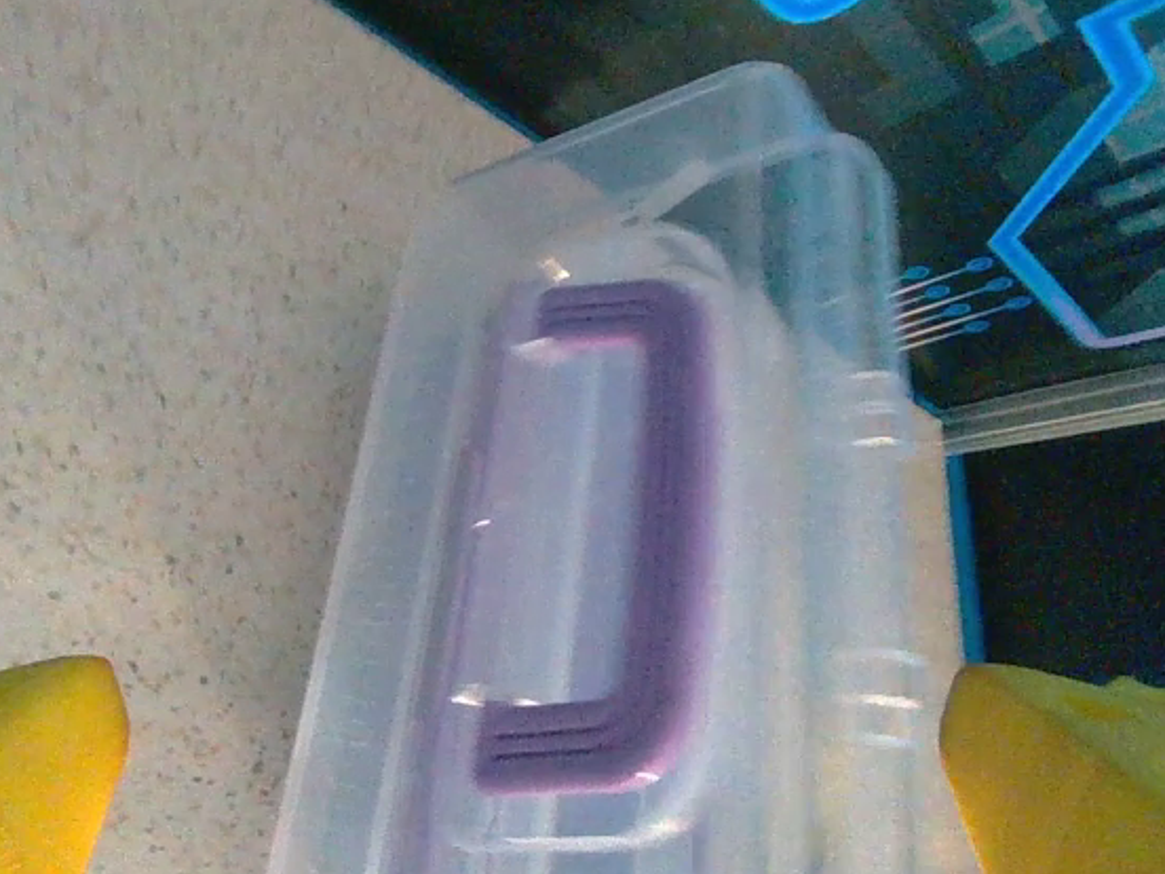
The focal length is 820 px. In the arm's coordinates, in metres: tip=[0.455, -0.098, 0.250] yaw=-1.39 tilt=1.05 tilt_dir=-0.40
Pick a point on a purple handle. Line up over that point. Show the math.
Purple handle: pixel (606, 744)
Spot straight below the gripper: (16, 692)
Offset right in the picture ~ 0.075 m
Offset up in the picture ~ -0.009 m
Picture right, in the arm's axes = (cos(yaw), sin(yaw)) = (cos(-1.39), sin(-1.39)) = (0.180, -0.984)
Picture up, in the arm's axes = (-sin(yaw), cos(yaw)) = (0.984, 0.180)
Move = offset right * picture right + offset up * picture up = 0.075 * (0.180, -0.984) + (-0.009) * (0.984, 0.180) = (0.005, -0.075) m
New position = tip + move = (0.455, -0.098) + (0.005, -0.075) = (0.460, -0.173) m
Length of the move = sqrt(0.005**2 + (-0.075)**2) = 0.075 m
Lined up to begin with (within 0.02 m)? 0.075 >= 0.02, so no
